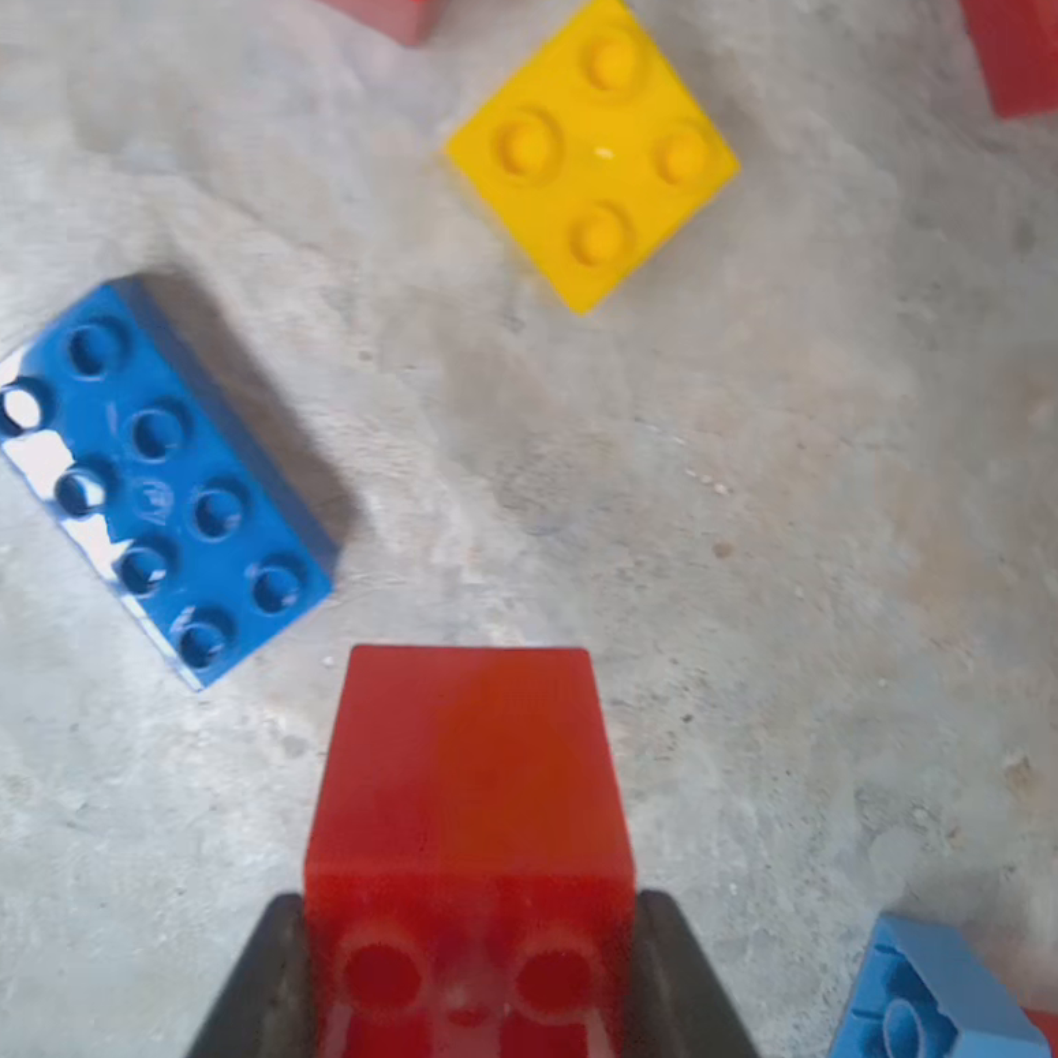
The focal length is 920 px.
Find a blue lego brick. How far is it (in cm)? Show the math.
Position in the image: (108, 415)
Edges: (42, 332), (275, 636)
Size in the image = √((275 − 42)² + (636 − 332)²) = 383 px
Actual size ≈ 6.3 cm
Depth = focal length × actual size / size in the image = 920 × 6.3 / 383 = 15.1 cm
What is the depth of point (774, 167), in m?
0.17
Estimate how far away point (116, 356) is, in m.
0.15
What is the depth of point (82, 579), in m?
0.18
